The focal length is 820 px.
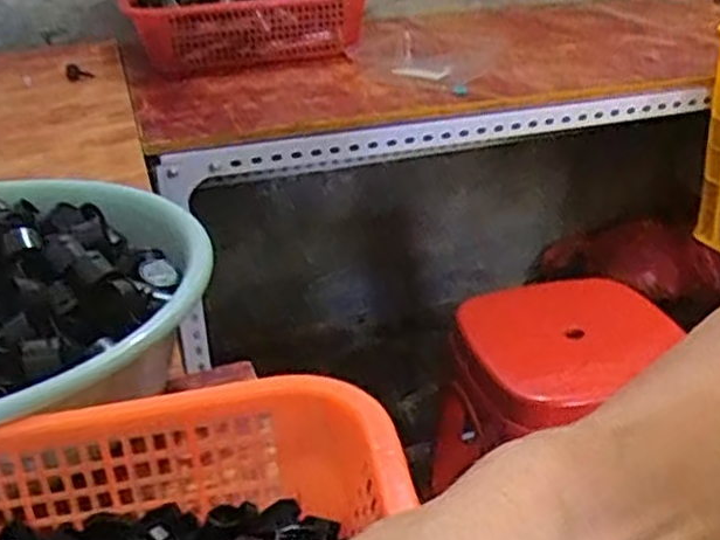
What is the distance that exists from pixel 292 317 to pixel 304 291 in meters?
0.063

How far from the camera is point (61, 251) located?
47.9 centimetres

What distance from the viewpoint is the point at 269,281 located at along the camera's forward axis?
1.701 m

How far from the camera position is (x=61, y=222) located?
0.500 meters

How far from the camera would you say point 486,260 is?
6.166 feet

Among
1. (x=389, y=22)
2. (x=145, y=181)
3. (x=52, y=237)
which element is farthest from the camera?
(x=389, y=22)

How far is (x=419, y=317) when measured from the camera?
1886 millimetres

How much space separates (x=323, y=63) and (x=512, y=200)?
2.475 ft

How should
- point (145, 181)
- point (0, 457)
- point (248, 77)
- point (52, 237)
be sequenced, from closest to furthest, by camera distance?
1. point (0, 457)
2. point (52, 237)
3. point (145, 181)
4. point (248, 77)

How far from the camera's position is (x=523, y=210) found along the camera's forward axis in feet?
6.095

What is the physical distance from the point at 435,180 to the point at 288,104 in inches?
27.73

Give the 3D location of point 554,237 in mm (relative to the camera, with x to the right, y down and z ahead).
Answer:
(448, -74, 1897)

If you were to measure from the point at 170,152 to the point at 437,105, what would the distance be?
1.125 ft

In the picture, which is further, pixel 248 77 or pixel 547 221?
pixel 547 221

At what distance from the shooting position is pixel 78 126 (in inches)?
40.95

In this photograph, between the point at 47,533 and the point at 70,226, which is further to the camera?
the point at 70,226

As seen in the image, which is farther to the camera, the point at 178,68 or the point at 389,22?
the point at 389,22

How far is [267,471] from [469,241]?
1503 mm

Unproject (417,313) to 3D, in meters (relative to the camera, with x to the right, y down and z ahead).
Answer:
(0.132, 0.100, 1.885)

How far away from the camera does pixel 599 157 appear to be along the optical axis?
1.850m

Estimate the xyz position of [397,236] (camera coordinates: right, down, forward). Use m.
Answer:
(0.082, -0.072, 1.781)

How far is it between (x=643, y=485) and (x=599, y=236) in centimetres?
172.8

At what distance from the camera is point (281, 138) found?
0.984m
